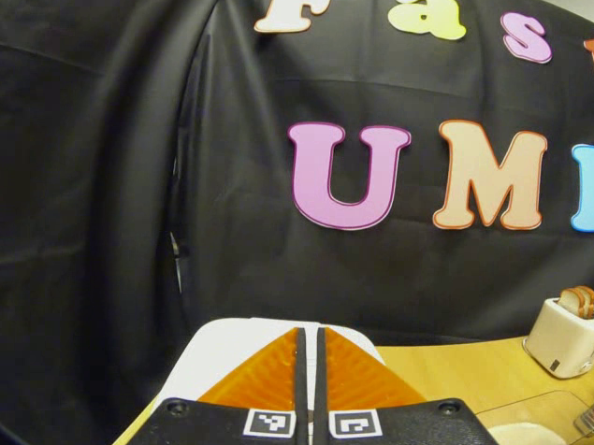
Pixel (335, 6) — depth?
67.2 centimeters
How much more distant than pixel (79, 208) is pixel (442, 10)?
11.7 centimeters
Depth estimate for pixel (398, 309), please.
71.8 centimeters
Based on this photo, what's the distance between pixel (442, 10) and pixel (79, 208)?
108.7 centimeters
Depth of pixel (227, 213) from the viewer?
77.0 centimeters
